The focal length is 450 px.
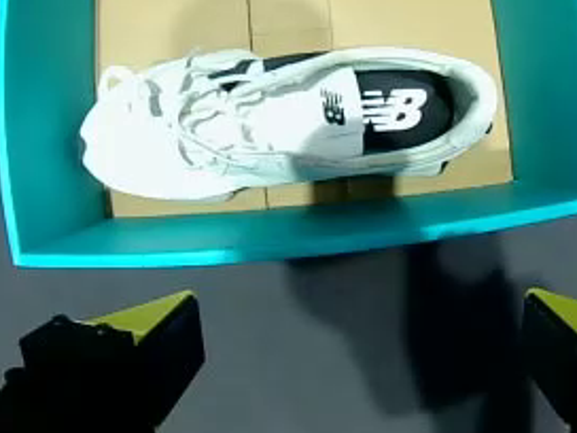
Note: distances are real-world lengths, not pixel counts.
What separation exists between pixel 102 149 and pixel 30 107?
0.061 meters

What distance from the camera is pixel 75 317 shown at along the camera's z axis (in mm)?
399

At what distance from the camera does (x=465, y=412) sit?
1.296 feet

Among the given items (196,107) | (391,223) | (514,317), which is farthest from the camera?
(514,317)

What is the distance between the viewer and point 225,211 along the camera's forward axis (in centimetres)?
36.8

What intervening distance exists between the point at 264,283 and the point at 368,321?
3.74 inches

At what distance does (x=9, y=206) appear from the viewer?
0.784 ft

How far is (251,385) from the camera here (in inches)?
15.66

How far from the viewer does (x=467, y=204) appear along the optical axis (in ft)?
0.879

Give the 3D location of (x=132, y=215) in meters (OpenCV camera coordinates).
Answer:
(-0.136, 0.003, 0.376)

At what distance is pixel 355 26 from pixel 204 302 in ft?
0.874

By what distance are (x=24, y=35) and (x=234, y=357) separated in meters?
0.309

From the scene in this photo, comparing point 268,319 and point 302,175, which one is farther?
point 268,319

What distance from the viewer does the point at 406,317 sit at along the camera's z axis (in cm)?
38.0

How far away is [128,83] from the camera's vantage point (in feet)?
0.952

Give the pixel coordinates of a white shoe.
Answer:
[289,124]

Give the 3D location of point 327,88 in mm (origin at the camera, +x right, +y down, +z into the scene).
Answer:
(22, -75, 256)

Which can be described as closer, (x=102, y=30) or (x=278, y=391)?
(x=102, y=30)
